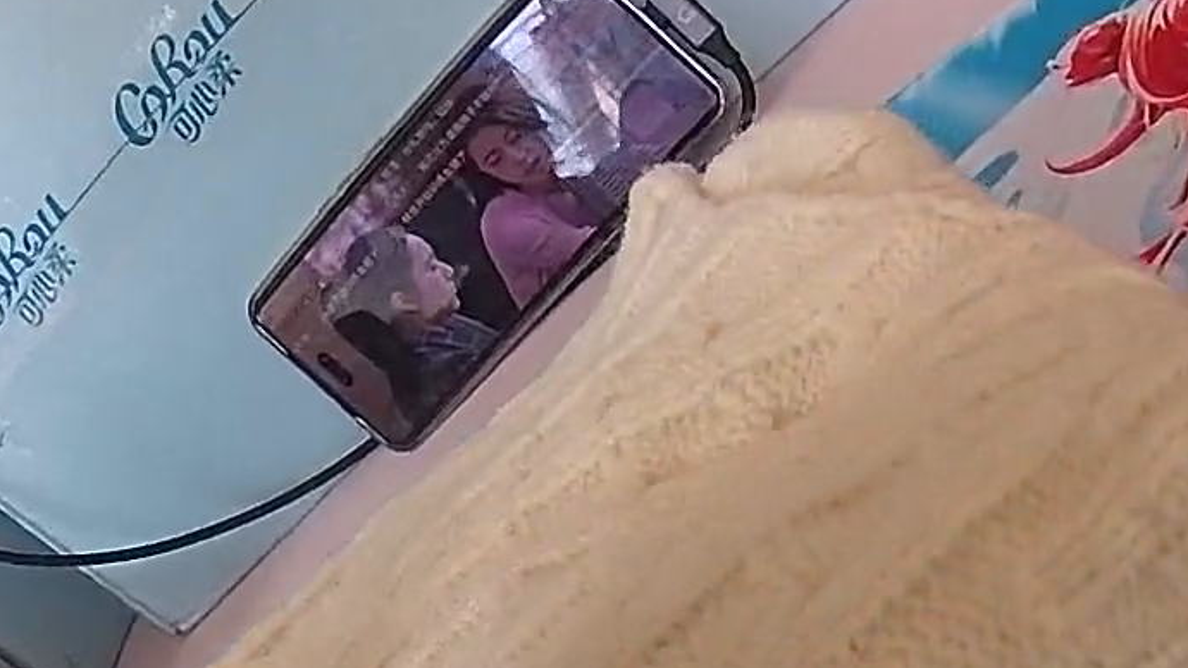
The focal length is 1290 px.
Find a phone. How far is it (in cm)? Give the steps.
Pixel: (495, 191)
Endpoints: (318, 386), (660, 23)
Apparent size = √((660 - 318)² + (386 - 23)²) = 499 px
Real size ≈ 16.5 cm
Depth = focal length × real size / apparent size = 1290 × 16.5 / 499 = 42.7 cm
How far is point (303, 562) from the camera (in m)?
0.443
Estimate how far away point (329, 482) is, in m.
0.465
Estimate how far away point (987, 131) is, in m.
0.281
